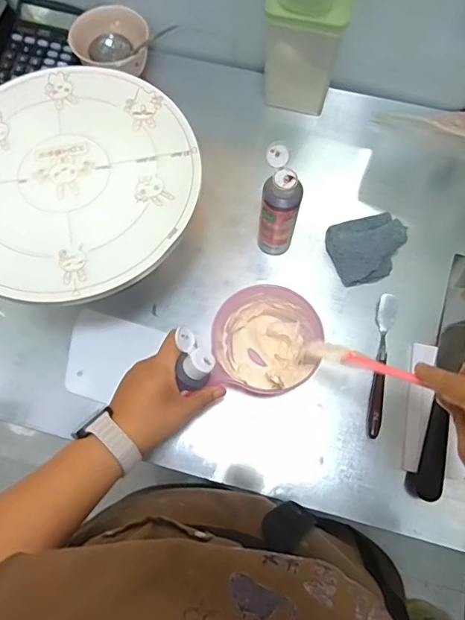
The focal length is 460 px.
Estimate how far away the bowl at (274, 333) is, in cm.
54.3
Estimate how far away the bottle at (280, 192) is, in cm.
55.8
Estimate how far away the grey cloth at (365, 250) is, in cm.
60.7
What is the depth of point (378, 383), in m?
0.558
